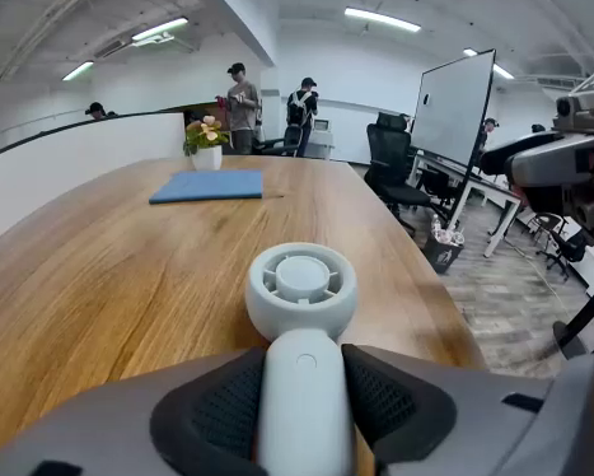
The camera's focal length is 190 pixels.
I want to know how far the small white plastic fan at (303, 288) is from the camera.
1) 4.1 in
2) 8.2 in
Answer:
1
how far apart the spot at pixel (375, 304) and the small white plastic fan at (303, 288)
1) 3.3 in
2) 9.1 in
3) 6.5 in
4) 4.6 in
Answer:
1
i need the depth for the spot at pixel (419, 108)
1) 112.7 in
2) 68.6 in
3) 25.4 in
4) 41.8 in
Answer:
2
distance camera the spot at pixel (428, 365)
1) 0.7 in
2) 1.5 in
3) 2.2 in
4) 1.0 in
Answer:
3
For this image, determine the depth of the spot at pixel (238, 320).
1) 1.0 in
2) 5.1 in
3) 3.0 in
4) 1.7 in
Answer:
2
